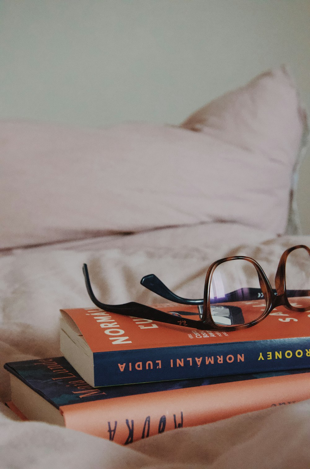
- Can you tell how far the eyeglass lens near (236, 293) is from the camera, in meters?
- about 0.374 meters
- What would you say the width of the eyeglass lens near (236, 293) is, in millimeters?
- about 45 millimeters
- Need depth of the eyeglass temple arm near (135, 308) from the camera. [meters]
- about 0.314 meters
